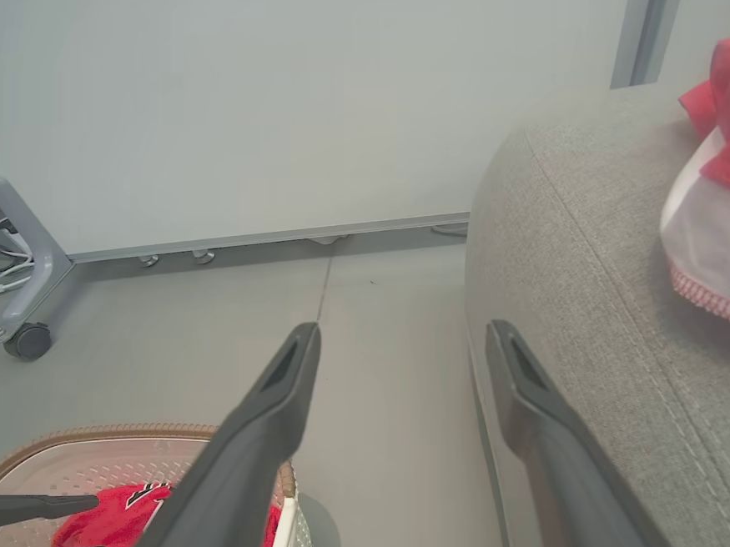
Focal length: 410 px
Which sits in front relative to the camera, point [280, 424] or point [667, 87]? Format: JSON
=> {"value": "point [280, 424]"}
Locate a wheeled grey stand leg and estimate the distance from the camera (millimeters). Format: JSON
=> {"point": [27, 341], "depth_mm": 677}
